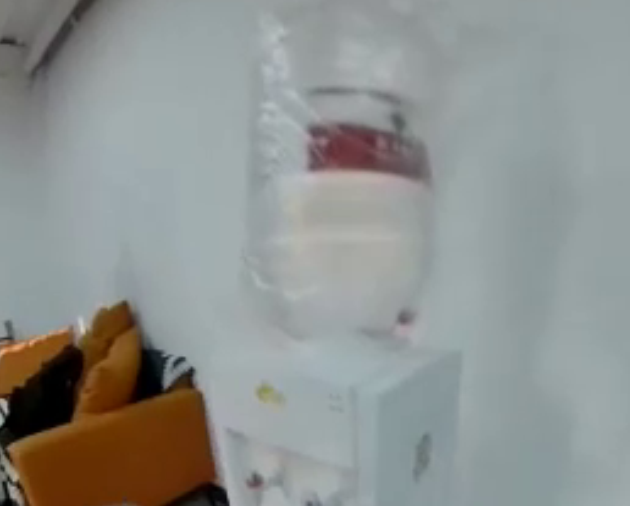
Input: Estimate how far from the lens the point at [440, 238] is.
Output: 74.1 centimeters
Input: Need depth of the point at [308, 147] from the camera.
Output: 44.4 centimeters
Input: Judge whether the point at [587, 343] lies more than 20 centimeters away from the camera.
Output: yes
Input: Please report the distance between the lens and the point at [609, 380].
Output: 50.3 centimeters
